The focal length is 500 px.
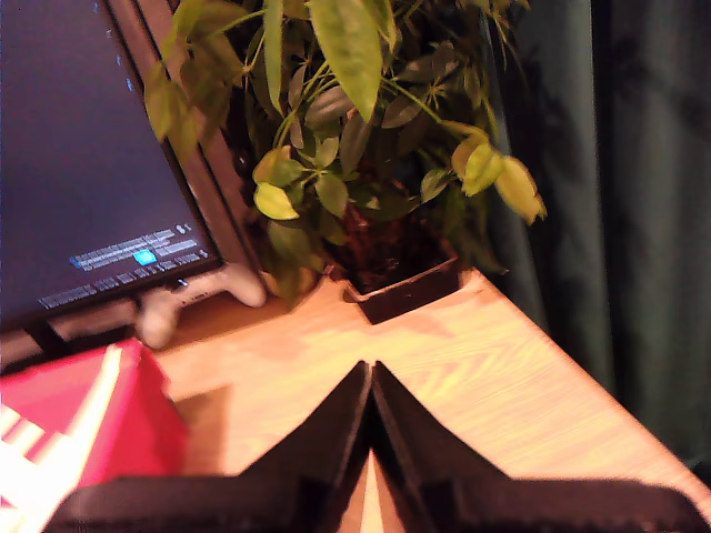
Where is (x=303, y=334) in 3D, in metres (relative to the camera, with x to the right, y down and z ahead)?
(-0.067, 0.079, 0.579)

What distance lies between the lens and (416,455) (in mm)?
84

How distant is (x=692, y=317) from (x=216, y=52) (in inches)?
29.56

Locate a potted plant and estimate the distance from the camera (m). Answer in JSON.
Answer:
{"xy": [382, 221], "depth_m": 0.532}

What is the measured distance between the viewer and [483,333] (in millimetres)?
499

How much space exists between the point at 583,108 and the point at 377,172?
0.30m

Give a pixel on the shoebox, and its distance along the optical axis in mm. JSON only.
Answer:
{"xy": [90, 426], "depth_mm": 371}

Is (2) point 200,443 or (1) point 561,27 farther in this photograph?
(1) point 561,27

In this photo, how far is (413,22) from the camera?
491mm

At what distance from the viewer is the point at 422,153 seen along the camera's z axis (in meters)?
0.49

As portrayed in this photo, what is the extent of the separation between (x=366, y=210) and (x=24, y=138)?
0.31 metres

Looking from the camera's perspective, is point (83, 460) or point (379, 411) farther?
point (83, 460)

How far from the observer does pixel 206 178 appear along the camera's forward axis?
0.52 meters

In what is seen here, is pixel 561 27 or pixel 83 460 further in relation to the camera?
pixel 561 27

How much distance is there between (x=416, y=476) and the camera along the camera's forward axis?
3.08 inches

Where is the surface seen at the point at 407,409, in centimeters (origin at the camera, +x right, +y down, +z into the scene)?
(0.9, 2.9, 10.2)

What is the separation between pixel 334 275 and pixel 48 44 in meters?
0.39

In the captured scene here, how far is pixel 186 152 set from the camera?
1.581 feet

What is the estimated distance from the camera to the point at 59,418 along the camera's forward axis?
1.279 feet
